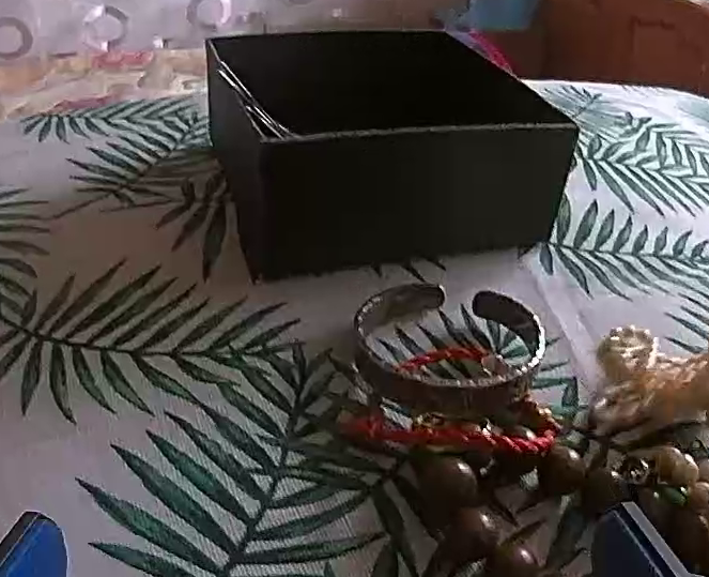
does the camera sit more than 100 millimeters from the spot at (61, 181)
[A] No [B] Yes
B
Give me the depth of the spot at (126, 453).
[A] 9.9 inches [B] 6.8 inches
B
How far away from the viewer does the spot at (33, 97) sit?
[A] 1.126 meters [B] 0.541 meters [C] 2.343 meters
A
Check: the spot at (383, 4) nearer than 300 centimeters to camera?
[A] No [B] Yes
B
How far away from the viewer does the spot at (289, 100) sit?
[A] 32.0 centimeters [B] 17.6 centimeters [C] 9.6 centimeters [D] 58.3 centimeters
A
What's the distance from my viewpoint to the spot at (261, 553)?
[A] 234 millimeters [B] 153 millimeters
B
